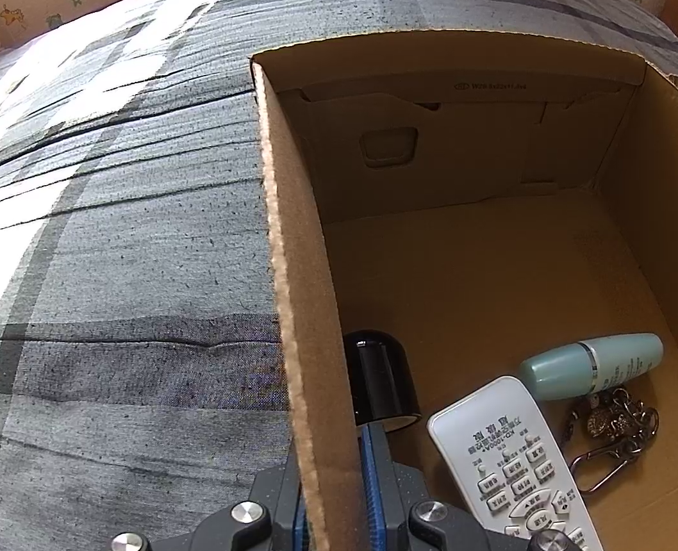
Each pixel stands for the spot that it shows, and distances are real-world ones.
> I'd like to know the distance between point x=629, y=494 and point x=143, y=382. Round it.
Best guess: 27 centimeters.
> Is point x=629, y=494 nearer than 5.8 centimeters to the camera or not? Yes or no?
no
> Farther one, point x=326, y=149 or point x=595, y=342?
It would be point x=326, y=149.
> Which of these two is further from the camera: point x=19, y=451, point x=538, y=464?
I'd go with point x=19, y=451.
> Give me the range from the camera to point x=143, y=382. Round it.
Roughly 19 centimeters.
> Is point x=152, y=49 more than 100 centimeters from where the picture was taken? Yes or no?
no
